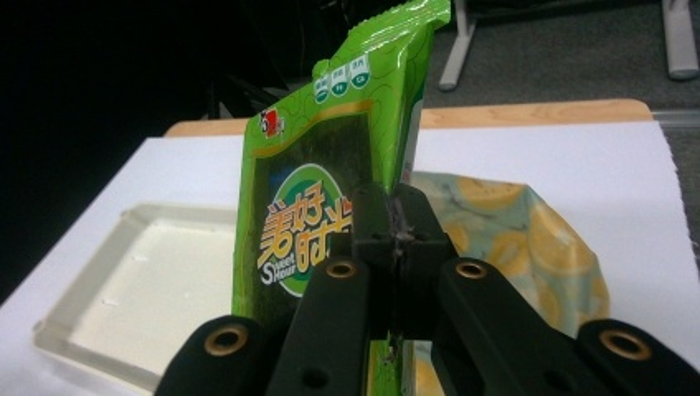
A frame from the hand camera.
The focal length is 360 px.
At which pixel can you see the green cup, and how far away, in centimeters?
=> Not found
Can you tell if the green snack packet is more than 9.6 centimetres away from the camera? (Y/N)
=> Y
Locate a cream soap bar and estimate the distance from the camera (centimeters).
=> No cream soap bar visible
